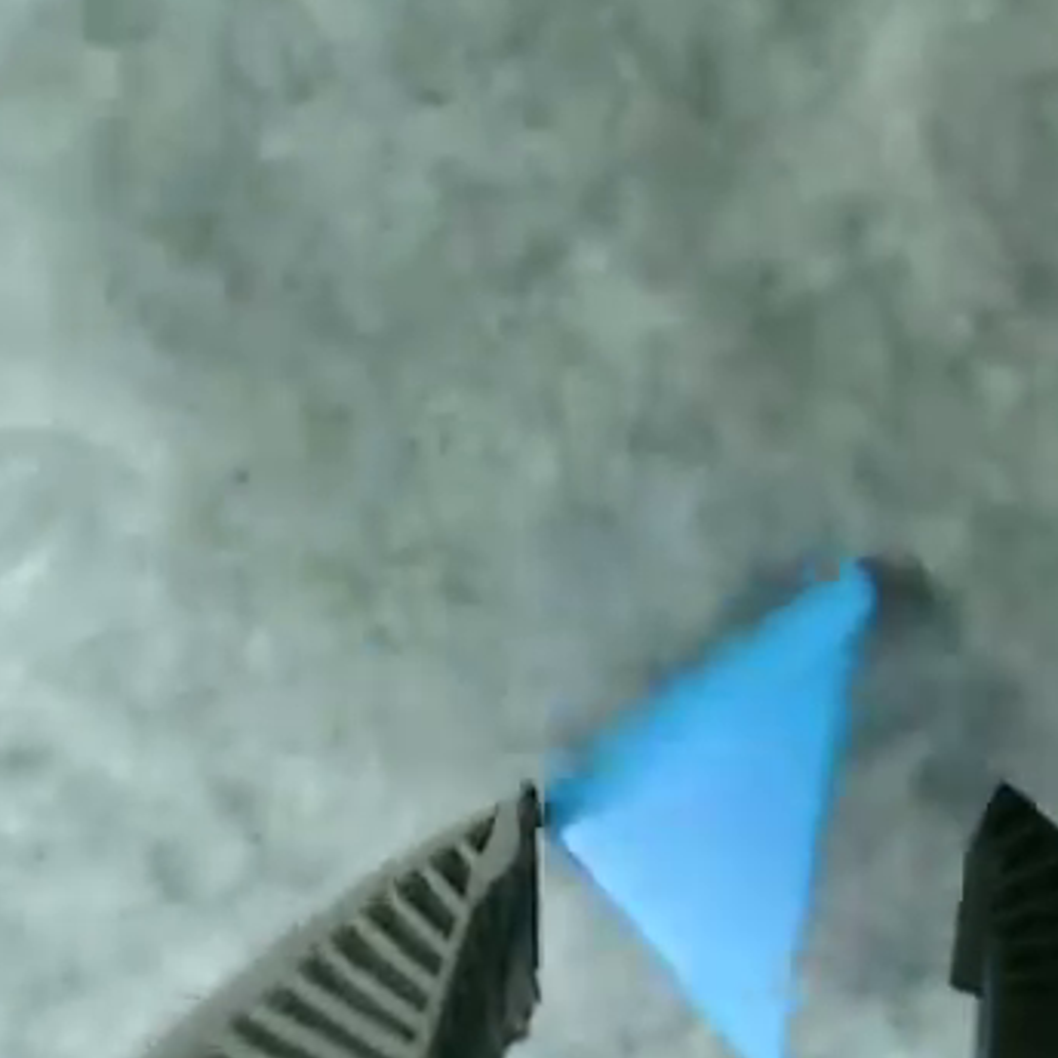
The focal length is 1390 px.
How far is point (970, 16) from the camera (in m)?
0.103
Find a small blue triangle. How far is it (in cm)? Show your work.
Pixel: (696, 807)
Opposite edges: (565, 773), (822, 825)
Size in pixels = sqrt((822 - 565)**2 + (825 - 773)**2) = 262 px
True size ~ 2.3 cm
Depth = focal length * true size / size in pixels = 1390 * 2.3 / 262 = 12.2 cm
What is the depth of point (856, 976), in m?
0.137
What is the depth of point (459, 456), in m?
0.116
